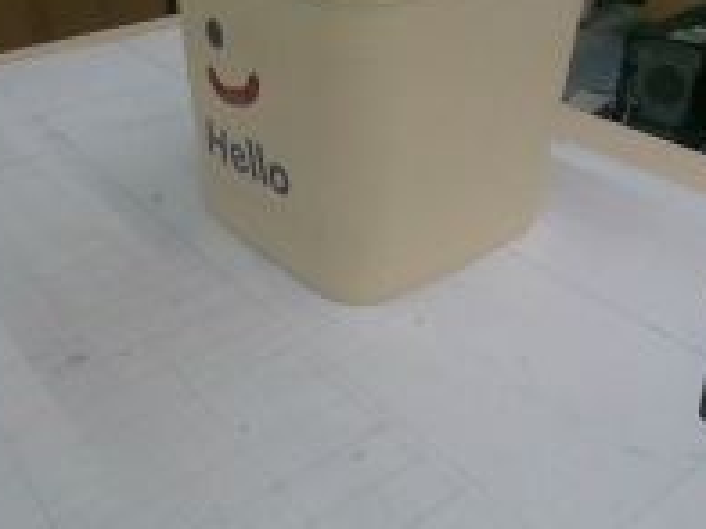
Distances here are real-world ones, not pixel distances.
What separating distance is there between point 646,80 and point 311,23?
159.4 cm

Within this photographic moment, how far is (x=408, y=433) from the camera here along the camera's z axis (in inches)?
11.53

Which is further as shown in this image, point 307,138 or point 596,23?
point 596,23

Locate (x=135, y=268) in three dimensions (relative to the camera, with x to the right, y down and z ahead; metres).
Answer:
(-0.109, 0.002, 0.380)

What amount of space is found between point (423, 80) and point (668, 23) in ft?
5.446

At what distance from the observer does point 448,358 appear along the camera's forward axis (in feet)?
1.083

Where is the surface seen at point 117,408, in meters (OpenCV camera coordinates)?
(-0.092, 0.056, 0.296)

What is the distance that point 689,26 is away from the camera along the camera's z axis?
1.756 metres

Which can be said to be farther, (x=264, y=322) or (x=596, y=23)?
(x=596, y=23)

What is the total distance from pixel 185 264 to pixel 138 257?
0.026m

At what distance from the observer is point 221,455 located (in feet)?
0.914

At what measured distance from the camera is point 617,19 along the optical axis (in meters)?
2.758

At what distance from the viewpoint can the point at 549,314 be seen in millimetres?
359

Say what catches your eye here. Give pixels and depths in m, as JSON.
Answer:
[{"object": "bin", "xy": [387, 80], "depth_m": 0.303}]

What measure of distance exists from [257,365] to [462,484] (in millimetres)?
96

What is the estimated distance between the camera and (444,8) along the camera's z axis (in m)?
0.302

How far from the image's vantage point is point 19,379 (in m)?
0.308

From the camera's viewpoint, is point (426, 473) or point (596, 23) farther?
point (596, 23)
